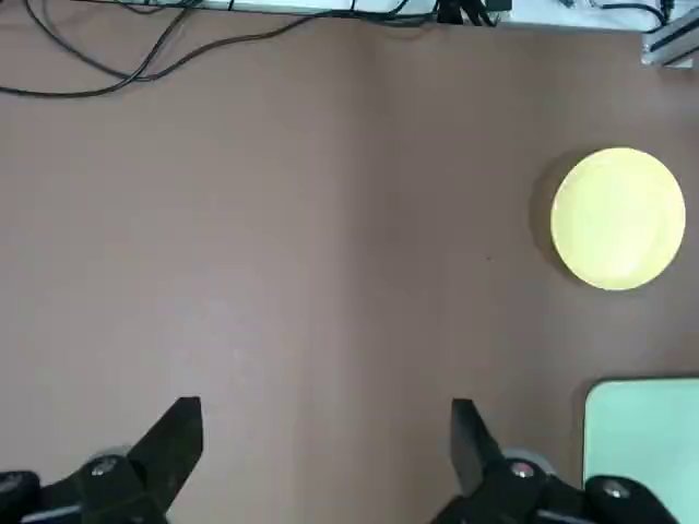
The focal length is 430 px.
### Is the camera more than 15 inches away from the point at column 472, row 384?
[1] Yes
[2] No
1

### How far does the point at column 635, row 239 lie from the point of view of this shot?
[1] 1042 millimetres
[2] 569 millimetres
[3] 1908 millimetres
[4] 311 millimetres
2

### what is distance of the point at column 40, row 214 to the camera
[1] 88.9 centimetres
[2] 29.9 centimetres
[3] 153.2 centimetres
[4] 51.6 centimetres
4

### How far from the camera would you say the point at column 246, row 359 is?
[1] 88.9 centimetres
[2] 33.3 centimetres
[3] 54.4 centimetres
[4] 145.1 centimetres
3

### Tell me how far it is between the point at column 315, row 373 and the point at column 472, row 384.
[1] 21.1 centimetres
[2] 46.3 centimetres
1

